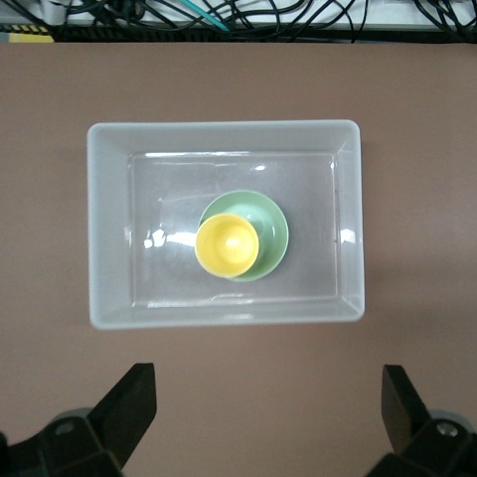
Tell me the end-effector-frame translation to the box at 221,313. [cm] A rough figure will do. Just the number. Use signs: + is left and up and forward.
8, -6, 33
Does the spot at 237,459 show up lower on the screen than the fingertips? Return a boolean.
true
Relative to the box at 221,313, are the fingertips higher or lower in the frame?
lower
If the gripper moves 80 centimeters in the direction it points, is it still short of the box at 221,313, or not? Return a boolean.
false
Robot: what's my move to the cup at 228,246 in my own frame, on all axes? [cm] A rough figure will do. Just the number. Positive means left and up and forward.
7, 3, 32
